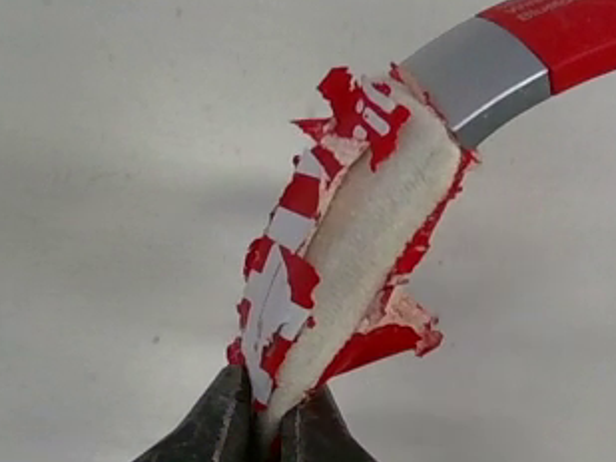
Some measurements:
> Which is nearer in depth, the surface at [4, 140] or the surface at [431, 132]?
the surface at [431, 132]
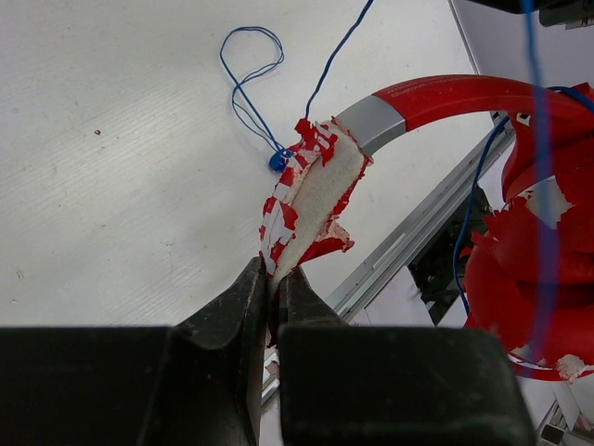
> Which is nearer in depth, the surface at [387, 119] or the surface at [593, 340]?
the surface at [387, 119]
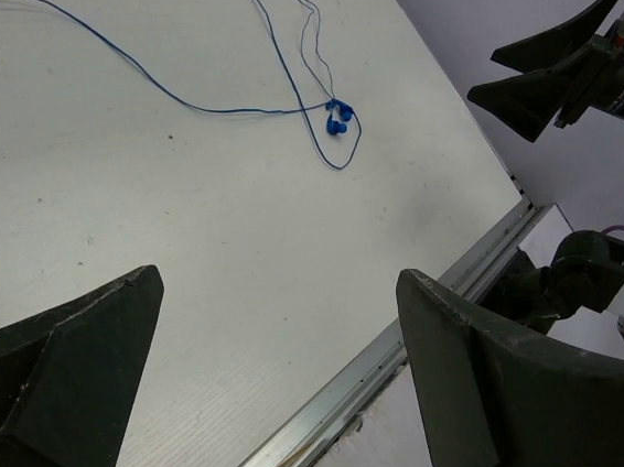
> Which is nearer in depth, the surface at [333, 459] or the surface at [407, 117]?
the surface at [333, 459]
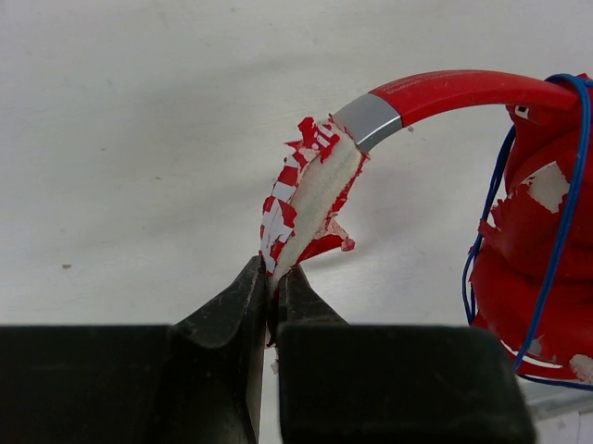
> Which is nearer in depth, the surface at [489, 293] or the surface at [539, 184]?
the surface at [539, 184]
